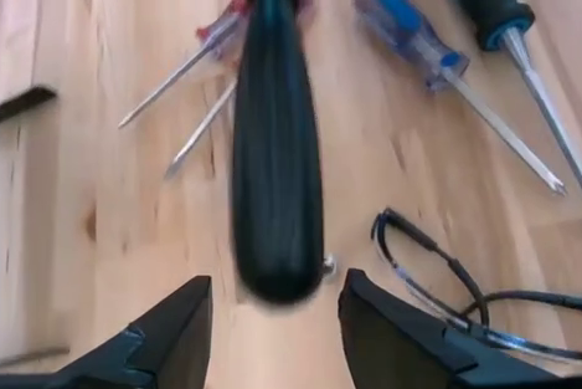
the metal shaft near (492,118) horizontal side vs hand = right
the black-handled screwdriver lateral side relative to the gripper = right
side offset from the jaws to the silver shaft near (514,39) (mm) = 162 to the right
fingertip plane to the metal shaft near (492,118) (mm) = 161
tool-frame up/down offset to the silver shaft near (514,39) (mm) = 81 up
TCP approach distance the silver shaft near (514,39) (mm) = 181
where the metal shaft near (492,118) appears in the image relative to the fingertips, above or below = above
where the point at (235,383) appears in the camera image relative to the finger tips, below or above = below
